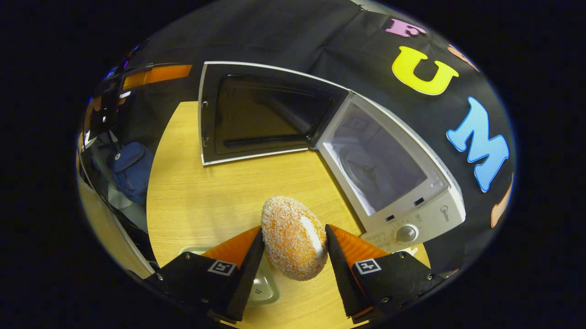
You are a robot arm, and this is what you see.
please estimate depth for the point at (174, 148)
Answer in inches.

Roughly 11.2 inches

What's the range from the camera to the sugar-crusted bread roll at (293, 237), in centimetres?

Roughly 10.7 centimetres

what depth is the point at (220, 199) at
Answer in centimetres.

Roughly 25.3 centimetres

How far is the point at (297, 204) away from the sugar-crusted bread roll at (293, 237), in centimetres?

Roughly 4.0 centimetres

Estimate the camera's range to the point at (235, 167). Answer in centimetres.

Roughly 32.0 centimetres

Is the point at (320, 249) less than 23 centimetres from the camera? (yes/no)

Yes

